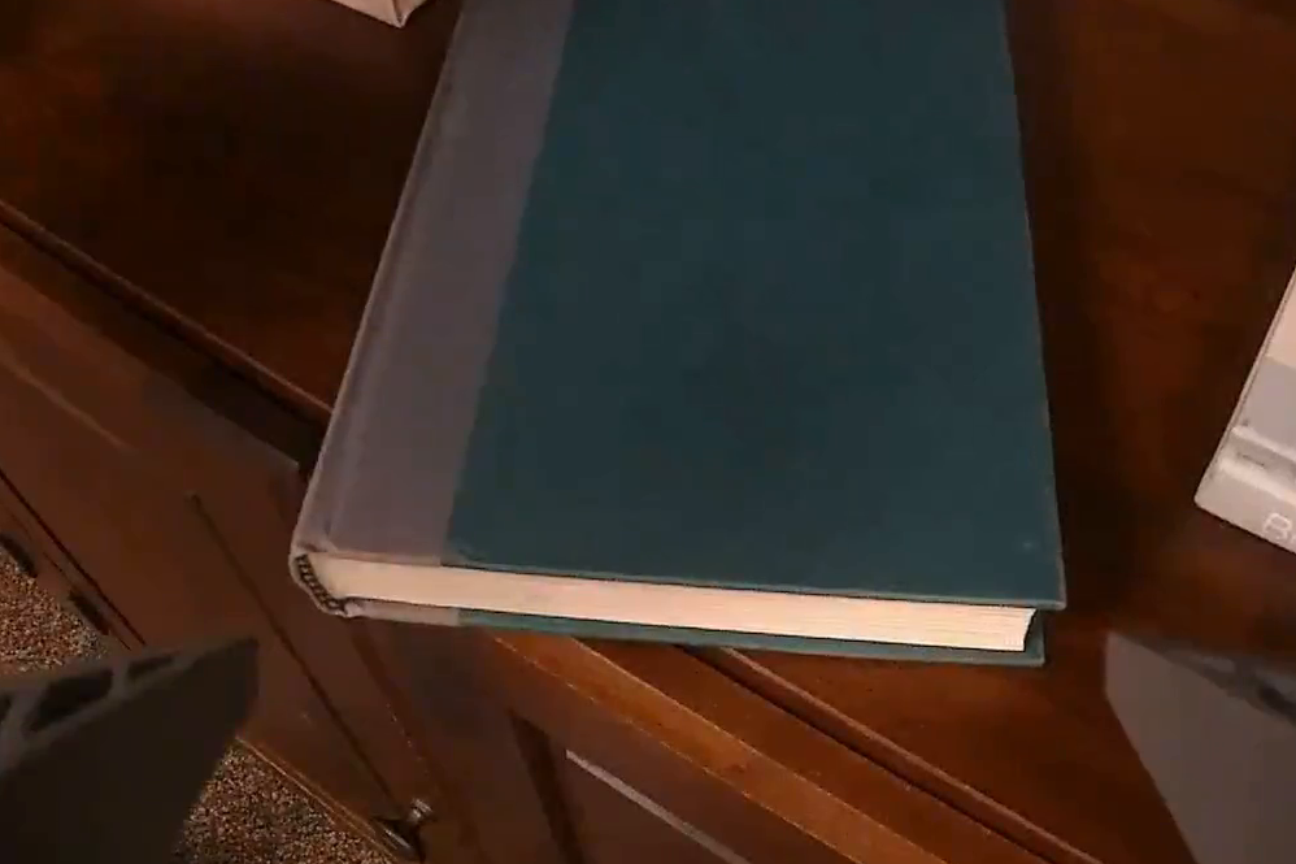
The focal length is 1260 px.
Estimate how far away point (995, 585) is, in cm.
24.9
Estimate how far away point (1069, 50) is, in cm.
39.9
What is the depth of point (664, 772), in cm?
29.8
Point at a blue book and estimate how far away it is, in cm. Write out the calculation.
Position in the image: (752, 257)
Opposite edges: (384, 250), (1036, 288)
Size in pixels = sqrt((1036 - 384)^2 + (288 - 250)^2) = 653 px
Physical size ≈ 16.0 cm
Distance from the camera = focal length * physical size / size in pixels = 1260 * 16.0 / 653 = 30.9 cm
